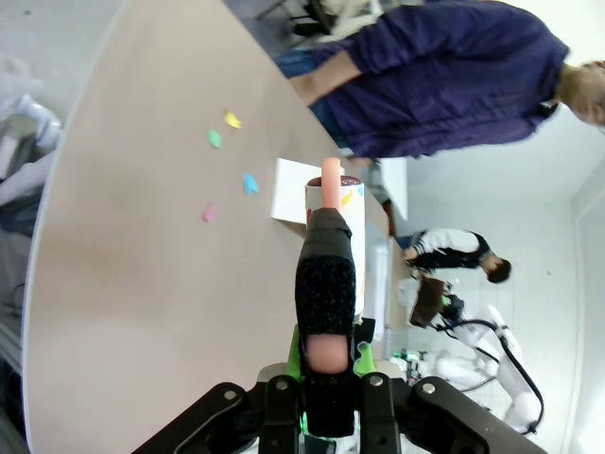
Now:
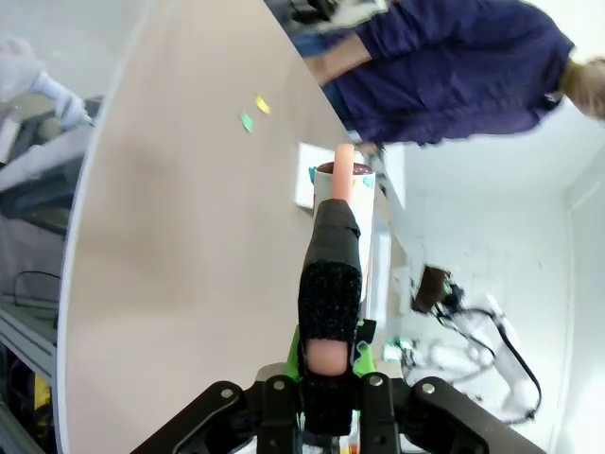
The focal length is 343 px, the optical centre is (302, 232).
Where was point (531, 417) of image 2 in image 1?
[533, 431]
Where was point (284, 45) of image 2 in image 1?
[259, 59]
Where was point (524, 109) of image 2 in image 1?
[519, 118]
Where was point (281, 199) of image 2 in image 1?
[256, 213]
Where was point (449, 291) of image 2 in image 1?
[448, 303]
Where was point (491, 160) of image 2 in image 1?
[496, 168]
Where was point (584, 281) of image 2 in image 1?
[593, 288]
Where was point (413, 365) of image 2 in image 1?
[418, 376]
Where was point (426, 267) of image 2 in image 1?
[424, 279]
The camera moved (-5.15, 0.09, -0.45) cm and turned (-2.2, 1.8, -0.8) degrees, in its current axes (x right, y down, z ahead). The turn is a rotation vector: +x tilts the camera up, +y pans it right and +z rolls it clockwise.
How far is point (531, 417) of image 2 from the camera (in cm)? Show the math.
Match in image 1: (533, 431)
Lens distortion: too large to triangulate
Estimated depth ≈ 78.6 cm
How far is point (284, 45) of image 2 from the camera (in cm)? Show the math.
Match in image 1: (259, 59)
Lens distortion: too large to triangulate
Estimated depth ≈ 49.3 cm
